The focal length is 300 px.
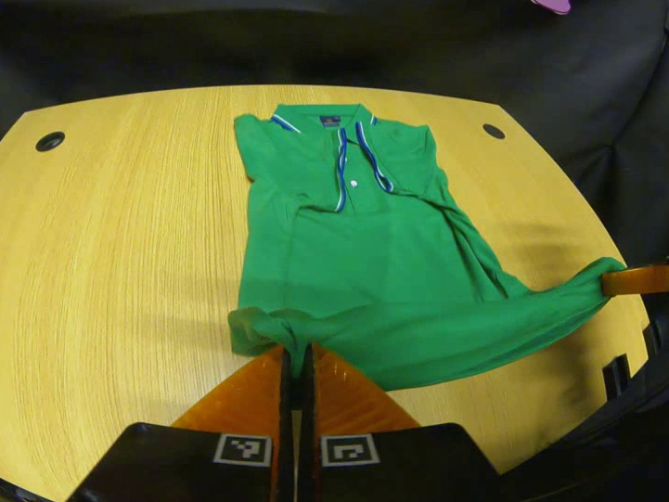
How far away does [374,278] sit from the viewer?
0.304 metres

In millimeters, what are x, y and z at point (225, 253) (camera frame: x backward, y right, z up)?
(-294, -113, -4)

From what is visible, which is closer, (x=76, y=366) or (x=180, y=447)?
(x=180, y=447)

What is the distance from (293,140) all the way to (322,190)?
0.383 feet

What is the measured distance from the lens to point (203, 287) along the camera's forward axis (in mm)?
269

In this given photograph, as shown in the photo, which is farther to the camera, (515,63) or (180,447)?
(515,63)

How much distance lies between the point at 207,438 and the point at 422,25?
682mm

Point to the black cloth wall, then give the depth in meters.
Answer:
(270, 20), 0.341 meters

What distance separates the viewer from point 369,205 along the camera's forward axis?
0.357m

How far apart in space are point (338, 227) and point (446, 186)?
175mm

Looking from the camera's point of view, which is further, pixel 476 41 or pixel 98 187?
pixel 476 41

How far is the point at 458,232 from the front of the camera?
339mm

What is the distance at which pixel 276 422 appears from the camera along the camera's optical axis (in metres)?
0.084

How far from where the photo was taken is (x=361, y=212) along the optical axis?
1.146 ft

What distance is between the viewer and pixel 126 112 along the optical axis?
389 mm

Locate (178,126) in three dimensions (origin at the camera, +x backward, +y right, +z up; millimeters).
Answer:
(-387, -245, 225)

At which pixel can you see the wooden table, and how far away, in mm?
(84, 271), 235 mm

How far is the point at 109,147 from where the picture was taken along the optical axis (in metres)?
0.335

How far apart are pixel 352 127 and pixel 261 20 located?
0.270 meters

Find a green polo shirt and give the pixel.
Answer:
[353,271]
